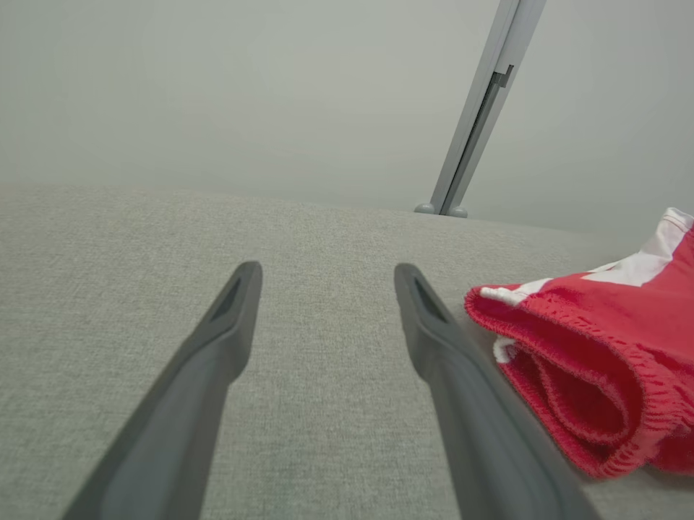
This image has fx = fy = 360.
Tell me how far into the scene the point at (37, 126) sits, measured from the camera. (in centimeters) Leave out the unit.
56.3
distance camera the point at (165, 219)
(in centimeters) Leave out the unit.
30.2
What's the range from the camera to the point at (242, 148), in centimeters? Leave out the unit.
61.1
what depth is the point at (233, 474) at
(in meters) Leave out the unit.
0.149
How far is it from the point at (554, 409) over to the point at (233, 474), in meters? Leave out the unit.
0.166
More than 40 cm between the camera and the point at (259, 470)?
no
